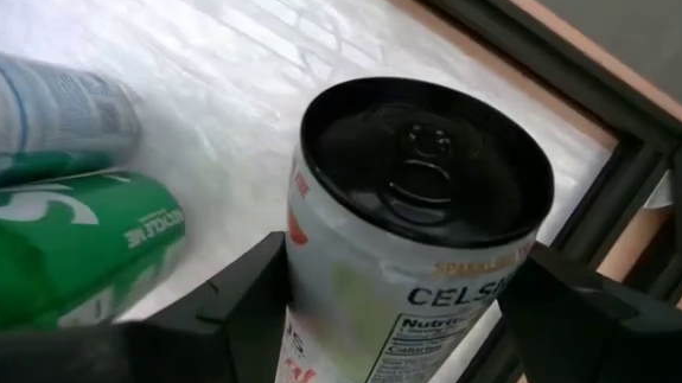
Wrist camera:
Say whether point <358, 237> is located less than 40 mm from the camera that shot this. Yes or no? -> No
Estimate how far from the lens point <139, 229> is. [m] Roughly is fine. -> It's 0.18 m away.
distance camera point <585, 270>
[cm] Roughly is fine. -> 8 cm from the camera.
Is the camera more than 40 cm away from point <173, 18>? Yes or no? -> No
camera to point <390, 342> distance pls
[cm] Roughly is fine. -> It's roughly 8 cm from the lens.
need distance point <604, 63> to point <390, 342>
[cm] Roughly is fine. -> 20 cm
